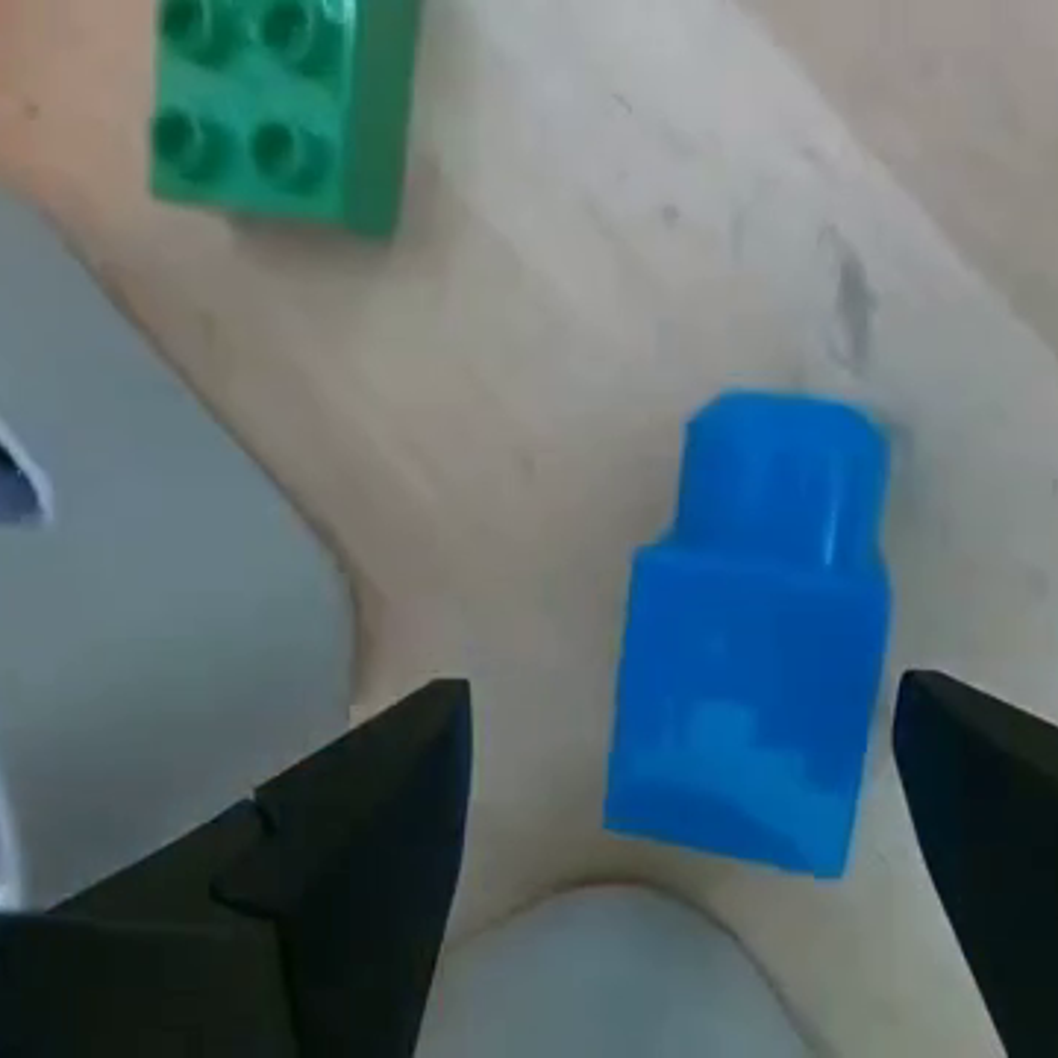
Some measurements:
### To drag the green block near (x=286, y=72) toward the middle of the image, which side of it do you hold, right or left?
Right.

### Is the small blue plastic block near (x=756, y=618) the wrong answer to 'which is more to the left in this image, the small blue plastic block near (x=756, y=618) or the green block near (x=286, y=72)?'
Yes.

### After exchanging the two side halves of this picture, would the right half contain the small blue plastic block near (x=756, y=618)?
No.

